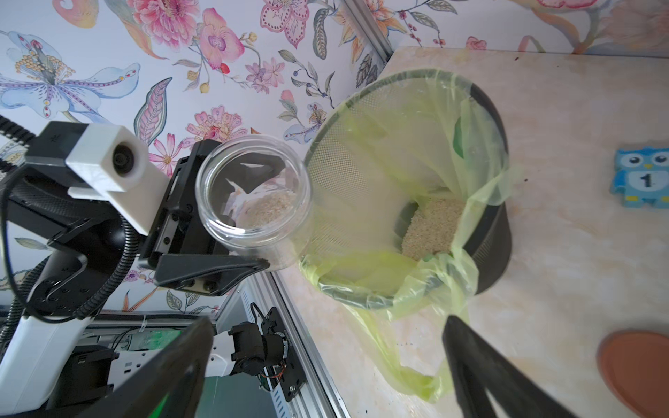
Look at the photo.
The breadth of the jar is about 9 cm.
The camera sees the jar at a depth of 19 cm.
